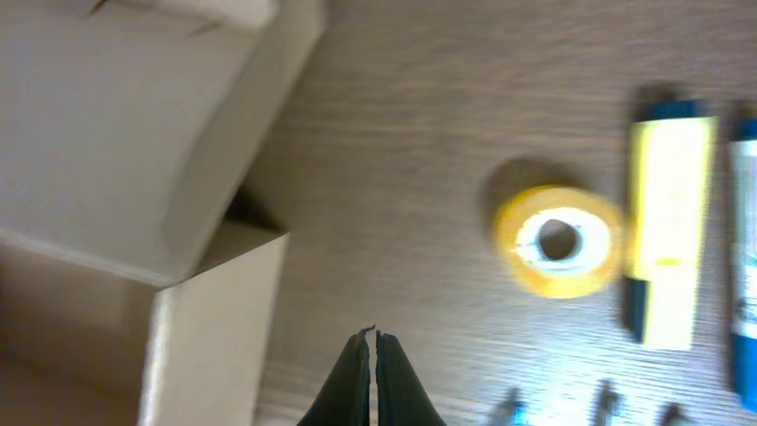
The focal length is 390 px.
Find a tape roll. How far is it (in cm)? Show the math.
Pixel: (569, 277)
Edge pixels: (496, 241), (621, 241)
Size in pixels = 621 - 496 = 125 px
Real size ≈ 5.7 cm
Depth = focal length * real size / size in pixels = 390 * 5.7 / 125 = 17.8 cm
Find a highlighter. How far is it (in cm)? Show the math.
Pixel: (671, 137)
Edge pixels: (649, 348), (677, 101)
Size in pixels = sqrt((677 - 649)^2 + (348 - 101)^2) = 249 px
Real size ≈ 11.7 cm
Depth = focal length * real size / size in pixels = 390 * 11.7 / 249 = 18.3 cm
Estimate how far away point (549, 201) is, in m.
0.180
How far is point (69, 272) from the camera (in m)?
0.243
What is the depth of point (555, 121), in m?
0.190
